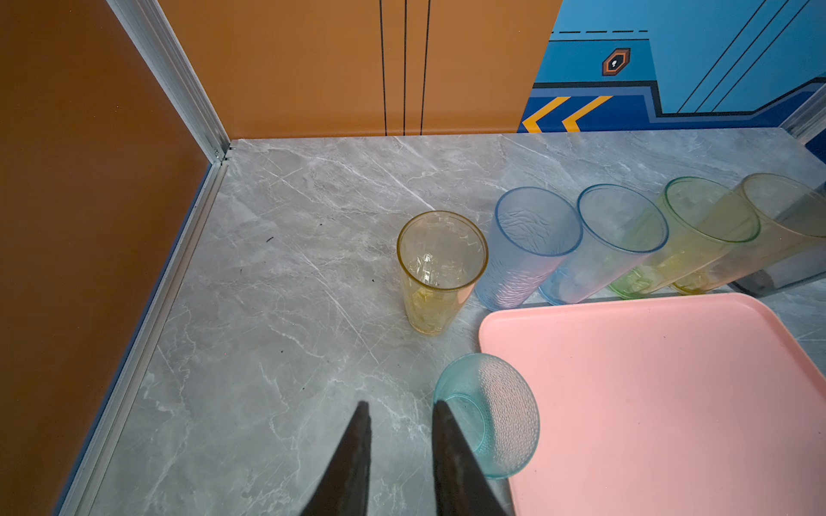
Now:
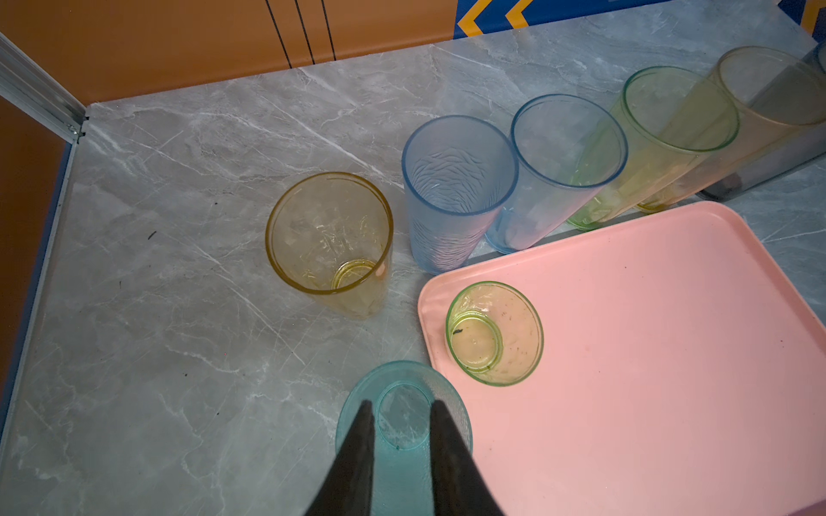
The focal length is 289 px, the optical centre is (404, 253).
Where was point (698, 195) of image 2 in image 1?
[732, 287]
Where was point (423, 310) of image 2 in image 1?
[483, 338]
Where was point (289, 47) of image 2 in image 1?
[389, 121]
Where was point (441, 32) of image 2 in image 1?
[508, 126]
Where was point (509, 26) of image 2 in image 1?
[564, 129]
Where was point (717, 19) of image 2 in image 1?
[747, 148]
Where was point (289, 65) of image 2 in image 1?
[385, 133]
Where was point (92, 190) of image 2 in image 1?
[230, 199]
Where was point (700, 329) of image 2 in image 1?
[736, 405]
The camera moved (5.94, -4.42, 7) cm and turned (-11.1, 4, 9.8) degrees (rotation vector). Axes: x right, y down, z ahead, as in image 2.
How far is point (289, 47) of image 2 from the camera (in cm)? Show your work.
Same point in image 1: (389, 121)
Lens distortion: small, but non-square pixels can throw off triangulation
Estimated depth ≈ 44.7 cm
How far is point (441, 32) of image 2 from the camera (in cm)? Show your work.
Same point in image 1: (508, 126)
Lens distortion: small, but non-square pixels can throw off triangulation
Estimated depth ≈ 47.9 cm
